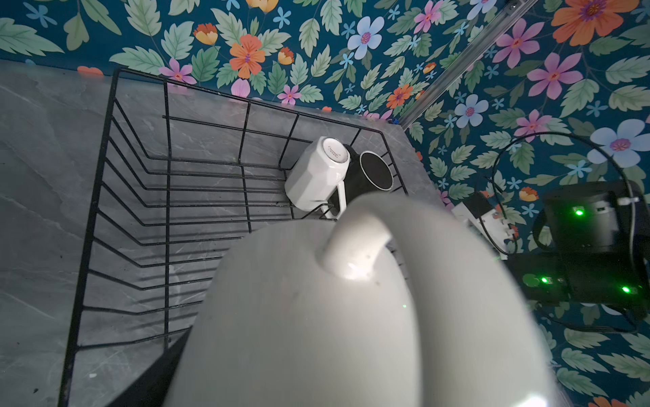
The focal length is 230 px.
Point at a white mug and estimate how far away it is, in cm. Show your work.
Location: (317, 175)
Edge pixels: (311, 210), (330, 137)
Span in pixels = √((330 - 311)² + (210 - 137)²) = 75 px
Actual span ≈ 12.0 cm
Distance from the camera = focal length · actual span / span in pixels = 230 · 12.0 / 75 = 36.8 cm
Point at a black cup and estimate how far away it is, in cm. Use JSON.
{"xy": [369, 177], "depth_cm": 38.3}
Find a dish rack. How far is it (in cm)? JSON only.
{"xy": [177, 202], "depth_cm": 34.5}
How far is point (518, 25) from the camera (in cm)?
57.7
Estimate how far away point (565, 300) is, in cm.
26.6
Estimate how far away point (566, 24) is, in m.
0.511
